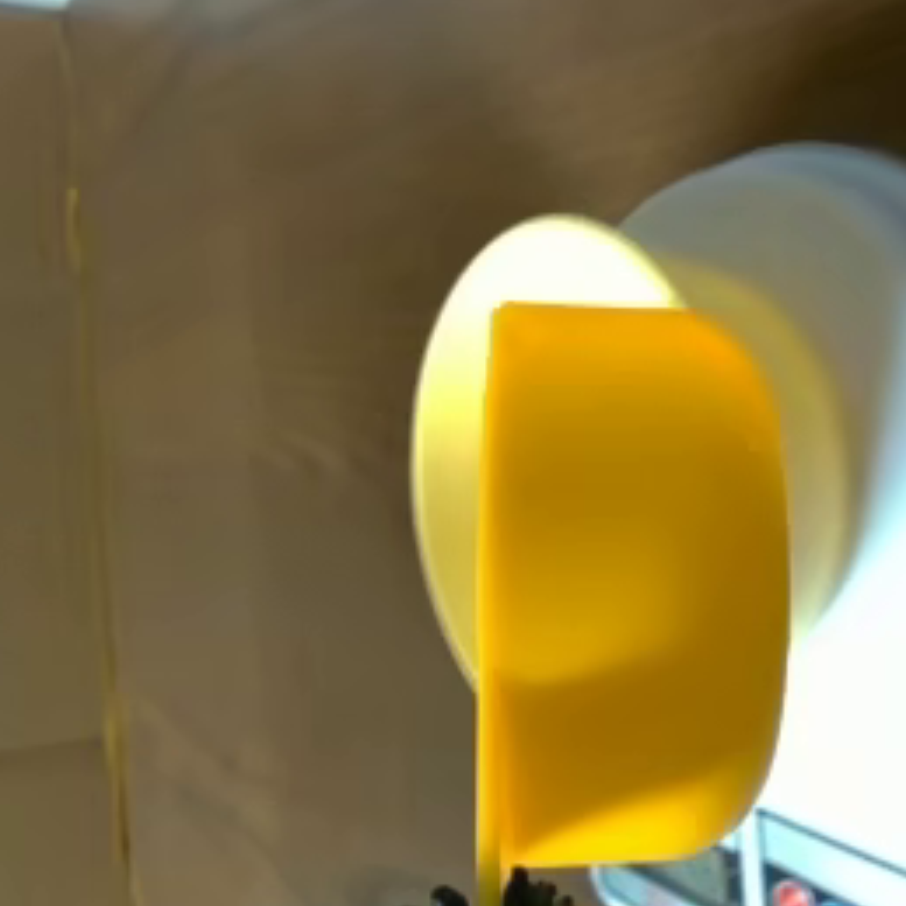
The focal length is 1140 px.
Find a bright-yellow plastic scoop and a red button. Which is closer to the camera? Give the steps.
Bright-yellow plastic scoop: at (631, 582), depth: about 10.8 cm
Red button: at (795, 904), depth: about 29.1 cm
Depths: 10.8 < 29.1
Closer: bright-yellow plastic scoop
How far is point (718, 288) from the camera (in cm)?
24.3
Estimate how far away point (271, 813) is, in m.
0.68
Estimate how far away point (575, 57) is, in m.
0.36
